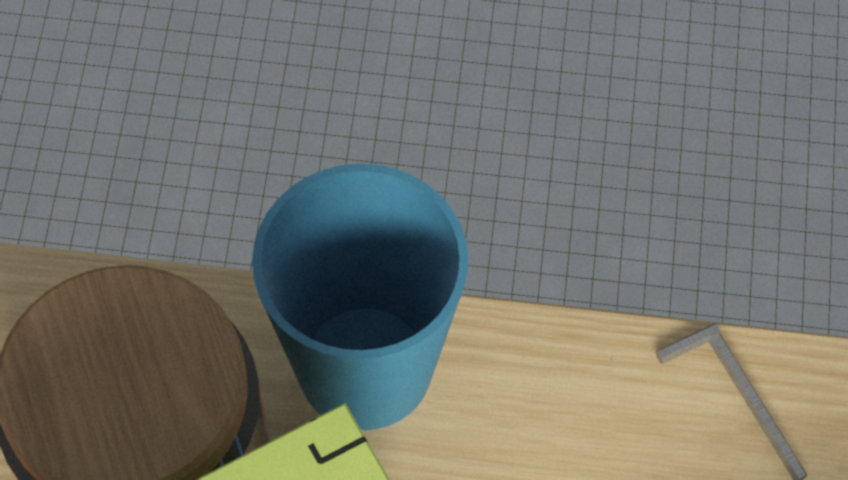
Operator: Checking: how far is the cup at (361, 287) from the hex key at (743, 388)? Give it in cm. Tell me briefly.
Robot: Approximately 14.8 cm.
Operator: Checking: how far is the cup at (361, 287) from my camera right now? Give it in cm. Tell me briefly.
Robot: The depth is 74.9 cm.
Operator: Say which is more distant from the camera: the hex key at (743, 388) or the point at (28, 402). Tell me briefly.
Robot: The hex key at (743, 388), by depth.
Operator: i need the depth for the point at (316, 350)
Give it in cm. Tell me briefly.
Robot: Somewhere near 65.5 cm.
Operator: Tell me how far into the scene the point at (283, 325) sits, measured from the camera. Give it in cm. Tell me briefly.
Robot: About 65.9 cm from the camera.
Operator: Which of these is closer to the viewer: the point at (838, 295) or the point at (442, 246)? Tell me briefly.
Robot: The point at (442, 246) is in front.
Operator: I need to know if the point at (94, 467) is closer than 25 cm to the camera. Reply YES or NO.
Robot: NO
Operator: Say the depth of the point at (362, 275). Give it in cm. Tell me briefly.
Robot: Roughly 74.2 cm.
